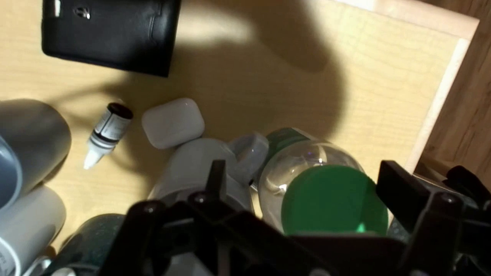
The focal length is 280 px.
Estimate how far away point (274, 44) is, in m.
0.281
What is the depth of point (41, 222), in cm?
27.5
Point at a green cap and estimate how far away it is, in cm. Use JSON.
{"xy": [331, 204], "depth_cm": 15.4}
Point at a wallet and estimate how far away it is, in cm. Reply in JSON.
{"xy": [115, 33], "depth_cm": 23.9}
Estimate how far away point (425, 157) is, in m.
1.124
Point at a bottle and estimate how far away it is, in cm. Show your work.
Pixel: (109, 129)
Opposite edges: (86, 169), (124, 105)
Apparent size = √((124 - 86)² + (169 - 105)²) = 74 px
Actual size ≈ 7.6 cm
Depth = focal length × actual size / apparent size = 280 × 7.6 / 74 = 28.8 cm
